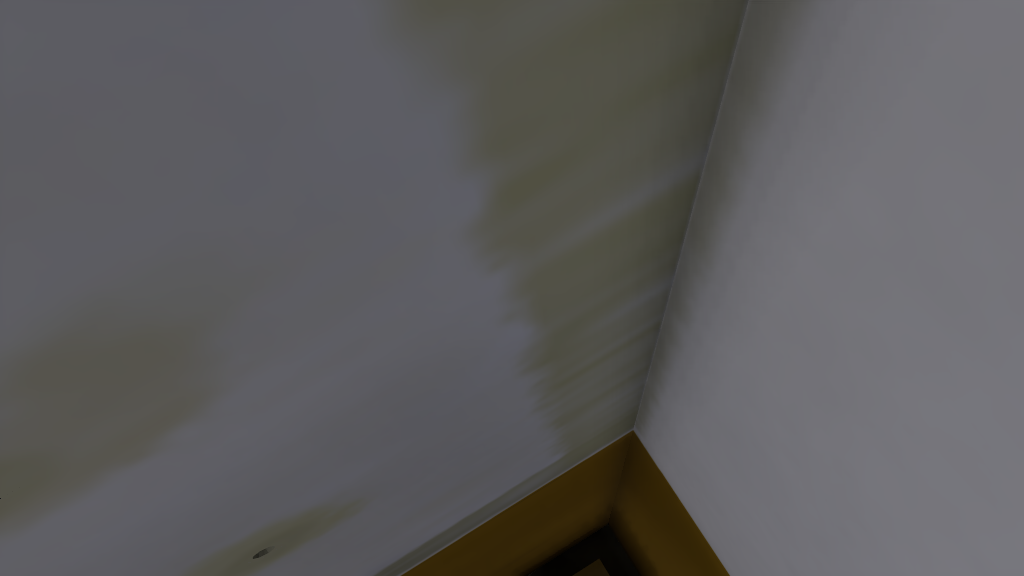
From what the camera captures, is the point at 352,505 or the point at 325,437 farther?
the point at 352,505

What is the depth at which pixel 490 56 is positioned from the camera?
0.154m

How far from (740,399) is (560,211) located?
17.1cm

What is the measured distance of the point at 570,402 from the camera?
17.92 inches

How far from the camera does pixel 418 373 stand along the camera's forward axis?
28.0 centimetres

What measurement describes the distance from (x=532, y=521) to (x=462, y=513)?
29.4 cm

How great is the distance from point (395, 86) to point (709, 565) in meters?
0.645

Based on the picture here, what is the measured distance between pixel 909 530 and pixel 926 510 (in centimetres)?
2.4

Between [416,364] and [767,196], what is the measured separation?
120 mm

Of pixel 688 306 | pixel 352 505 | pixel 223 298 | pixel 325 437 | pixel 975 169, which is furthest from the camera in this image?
pixel 352 505

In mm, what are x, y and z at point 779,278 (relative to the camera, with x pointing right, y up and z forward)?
(82, 3, 256)

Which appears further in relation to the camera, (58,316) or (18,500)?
(18,500)

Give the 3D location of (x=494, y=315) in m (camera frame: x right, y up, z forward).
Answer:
(-0.006, -0.009, 0.273)

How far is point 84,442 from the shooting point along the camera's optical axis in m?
0.194

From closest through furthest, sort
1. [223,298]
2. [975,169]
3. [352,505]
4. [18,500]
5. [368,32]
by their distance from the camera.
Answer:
[368,32]
[975,169]
[223,298]
[18,500]
[352,505]

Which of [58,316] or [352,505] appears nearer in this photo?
[58,316]

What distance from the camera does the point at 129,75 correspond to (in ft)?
0.373

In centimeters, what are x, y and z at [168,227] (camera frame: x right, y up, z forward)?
(-5.9, 1.0, 14.5)

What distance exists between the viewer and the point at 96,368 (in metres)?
0.170

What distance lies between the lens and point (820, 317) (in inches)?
9.64

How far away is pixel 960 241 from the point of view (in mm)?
167

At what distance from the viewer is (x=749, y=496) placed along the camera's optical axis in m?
0.443

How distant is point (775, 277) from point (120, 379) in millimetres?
184
